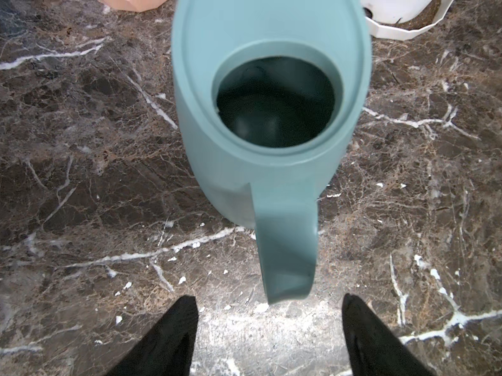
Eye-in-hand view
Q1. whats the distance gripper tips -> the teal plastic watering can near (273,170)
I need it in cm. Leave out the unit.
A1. 6

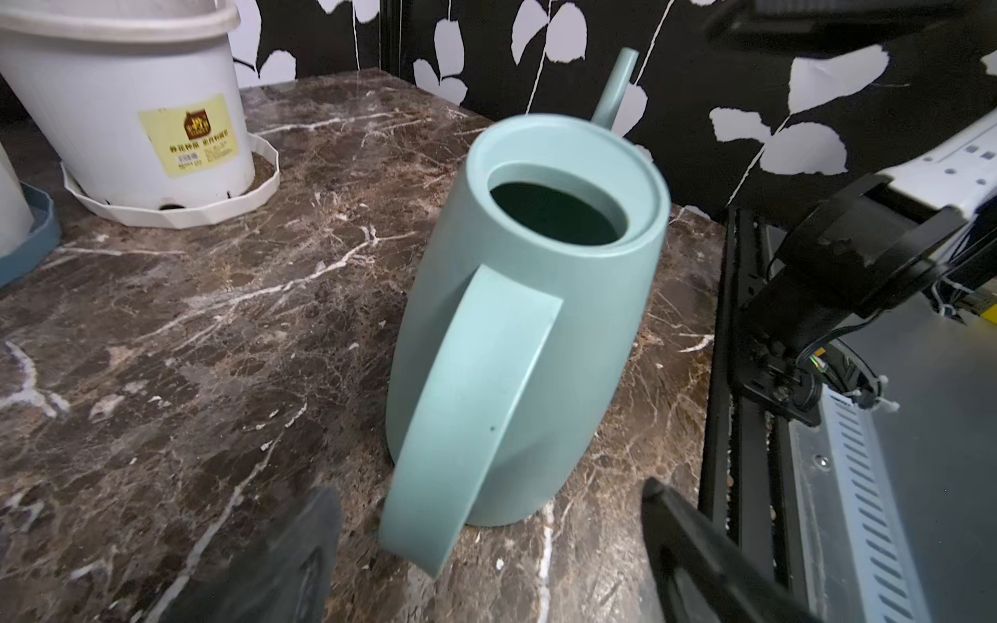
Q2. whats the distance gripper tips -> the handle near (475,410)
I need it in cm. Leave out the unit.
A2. 2

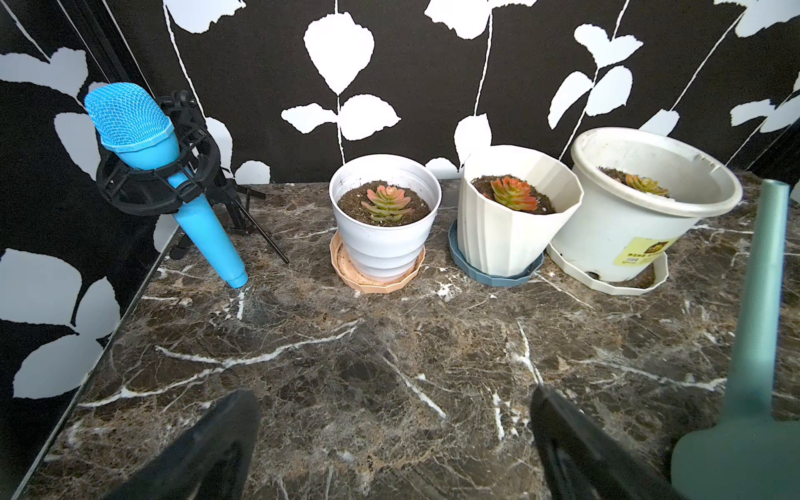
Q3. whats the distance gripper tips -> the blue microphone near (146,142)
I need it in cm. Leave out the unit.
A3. 26

